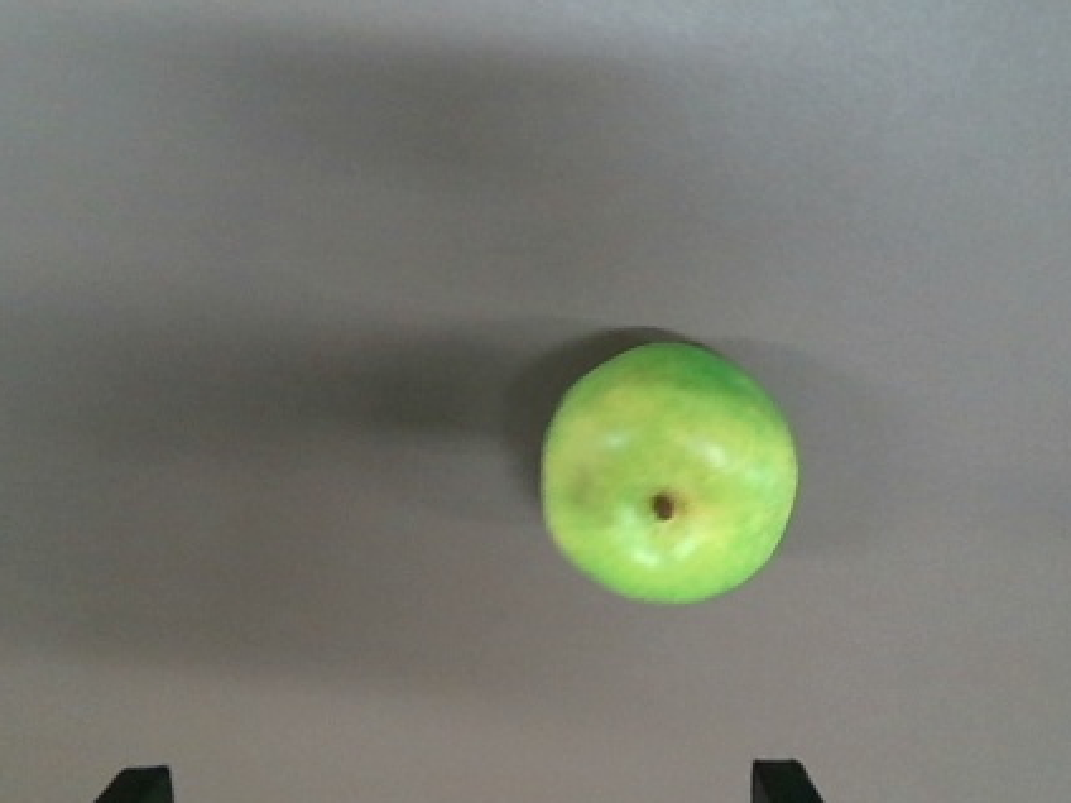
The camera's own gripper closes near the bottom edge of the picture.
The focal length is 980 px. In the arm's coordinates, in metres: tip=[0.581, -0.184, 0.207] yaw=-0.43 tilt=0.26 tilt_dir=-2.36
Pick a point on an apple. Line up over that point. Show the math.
Apple: at (670, 470)
Going straight down, the gripper lands at: (546, 388)
Offset right in the image ≈ 0.042 m
Offset up in the image ≈ -0.004 m
Image right, in the arm's axes = (cos(yaw), sin(yaw)) = (cos(-0.43), sin(-0.43)) = (0.909, -0.417)
Image up, in the arm's axes = (-sin(yaw), cos(yaw)) = (0.417, 0.909)
Move = offset right × image right + offset up × image up = 0.042 × (0.909, -0.417) + (-0.004) × (0.417, 0.909) = (0.037, -0.021) m
Goal = tip + move = (0.581, -0.184) + (0.037, -0.021) = (0.618, -0.205) m
Distance to move = √(0.037² + (-0.021)²) = 0.043 m
Lined up already (within 0.02 m)? 0.043 ≥ 0.02, so no
